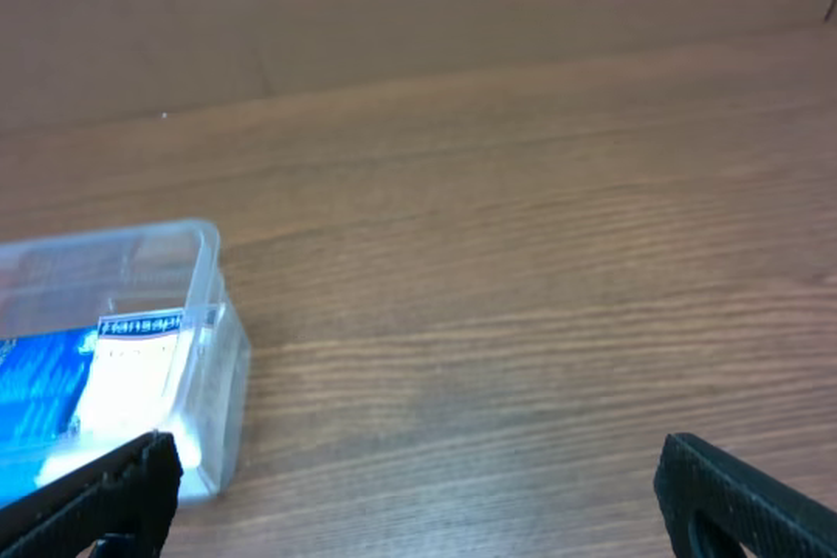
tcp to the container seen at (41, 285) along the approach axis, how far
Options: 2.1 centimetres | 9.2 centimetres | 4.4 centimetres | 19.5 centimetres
19.5 centimetres
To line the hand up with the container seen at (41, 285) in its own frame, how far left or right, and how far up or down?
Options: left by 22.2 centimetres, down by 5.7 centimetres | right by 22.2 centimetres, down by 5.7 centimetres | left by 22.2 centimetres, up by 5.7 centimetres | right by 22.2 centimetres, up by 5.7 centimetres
left by 22.2 centimetres, down by 5.7 centimetres
